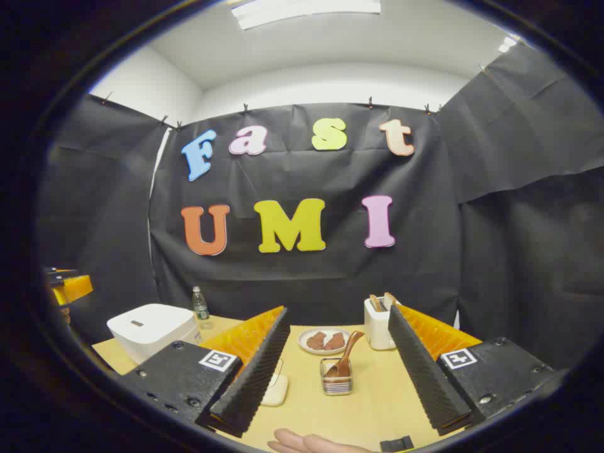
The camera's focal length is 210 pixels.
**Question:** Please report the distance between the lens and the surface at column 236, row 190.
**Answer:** 106.3 cm

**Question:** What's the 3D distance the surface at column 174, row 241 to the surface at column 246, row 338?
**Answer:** 122.5 cm

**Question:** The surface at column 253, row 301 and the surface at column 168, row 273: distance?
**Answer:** 59.5 cm

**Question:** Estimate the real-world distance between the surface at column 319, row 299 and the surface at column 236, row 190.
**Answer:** 80.2 cm

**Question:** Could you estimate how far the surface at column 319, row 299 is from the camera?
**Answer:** 101.4 cm

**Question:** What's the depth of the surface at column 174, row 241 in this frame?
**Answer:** 106.4 cm

